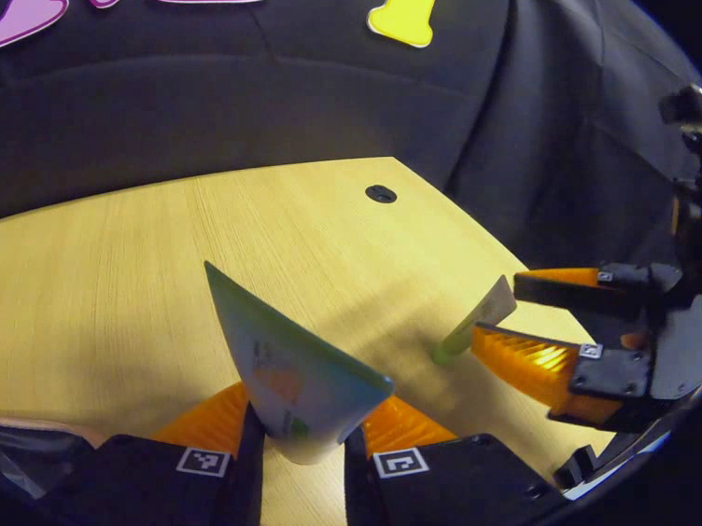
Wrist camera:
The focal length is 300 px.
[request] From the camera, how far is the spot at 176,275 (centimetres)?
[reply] 29.0 centimetres.
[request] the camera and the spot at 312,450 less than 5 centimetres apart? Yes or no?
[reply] No.
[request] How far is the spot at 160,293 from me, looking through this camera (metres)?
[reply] 0.269 metres.
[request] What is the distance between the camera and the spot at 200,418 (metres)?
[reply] 0.091 metres.
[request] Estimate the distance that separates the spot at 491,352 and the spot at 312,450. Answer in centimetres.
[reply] 12.6 centimetres.
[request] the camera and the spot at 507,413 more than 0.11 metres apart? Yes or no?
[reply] Yes.
